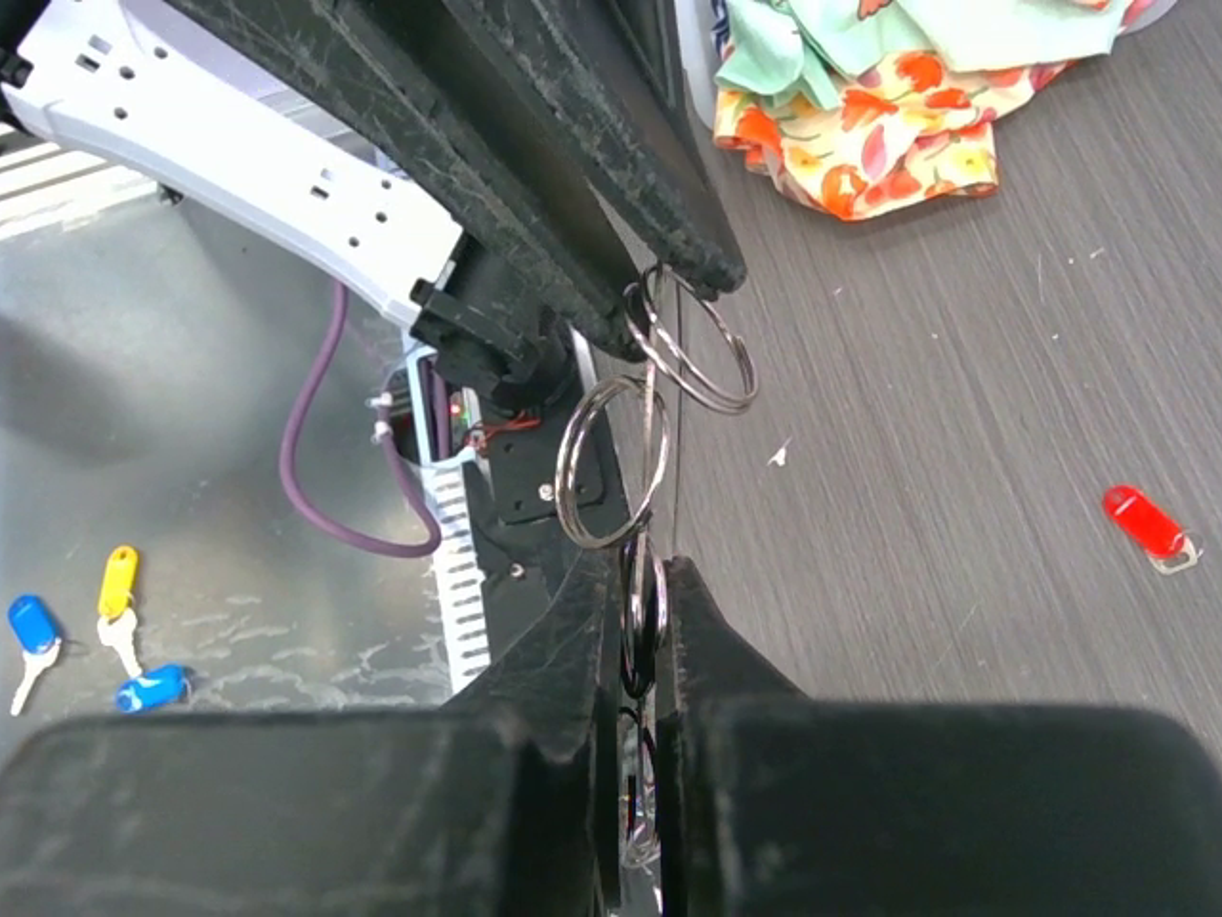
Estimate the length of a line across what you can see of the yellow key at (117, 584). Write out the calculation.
Actual size ≈ 4.8 cm
Opposite edges: (112, 619), (124, 547)
Apparent size = √((124 - 112)² + (619 - 547)²) = 73 px
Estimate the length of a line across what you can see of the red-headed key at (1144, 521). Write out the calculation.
Actual size ≈ 5.8 cm
Opposite edges: (1115, 488), (1186, 567)
Apparent size = √((1186 - 1115)² + (567 - 488)²) = 106 px
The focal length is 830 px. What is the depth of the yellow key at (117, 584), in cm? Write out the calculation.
Distance from the camera = focal length · actual size / apparent size = 830 · 4.8 / 73 = 54.6 cm
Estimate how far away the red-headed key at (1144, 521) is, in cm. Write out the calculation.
Distance from the camera = focal length · actual size / apparent size = 830 · 5.8 / 106 = 45.4 cm
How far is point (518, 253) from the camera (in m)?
0.103
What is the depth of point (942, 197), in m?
0.557
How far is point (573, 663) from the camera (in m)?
0.090
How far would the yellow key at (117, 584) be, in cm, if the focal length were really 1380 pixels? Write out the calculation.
Distance from the camera = focal length · actual size / apparent size = 1380 · 4.8 / 73 = 90.7 cm
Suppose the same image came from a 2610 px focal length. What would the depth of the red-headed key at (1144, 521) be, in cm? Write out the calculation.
Distance from the camera = focal length · actual size / apparent size = 2610 · 5.8 / 106 = 142.8 cm
